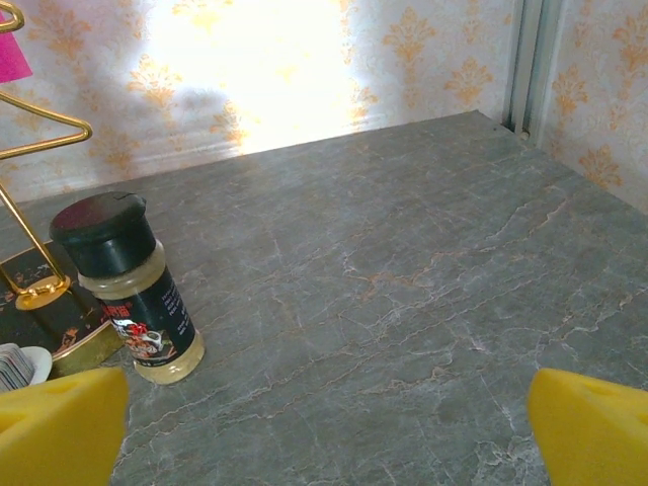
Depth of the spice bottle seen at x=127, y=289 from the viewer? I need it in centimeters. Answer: The depth is 18.5 cm.
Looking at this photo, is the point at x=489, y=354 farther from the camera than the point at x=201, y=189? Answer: No.
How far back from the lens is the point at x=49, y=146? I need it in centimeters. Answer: It's about 23.1 cm away.
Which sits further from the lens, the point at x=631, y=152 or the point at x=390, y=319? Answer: The point at x=631, y=152 is more distant.
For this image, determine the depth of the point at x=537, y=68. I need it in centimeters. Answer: I'd estimate 45.3 cm.
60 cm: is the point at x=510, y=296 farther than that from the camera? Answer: No.
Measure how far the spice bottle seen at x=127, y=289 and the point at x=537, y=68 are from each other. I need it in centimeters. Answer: I get 48.3 cm.
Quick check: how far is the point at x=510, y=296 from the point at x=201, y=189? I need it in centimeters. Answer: Estimated: 31.6 cm.
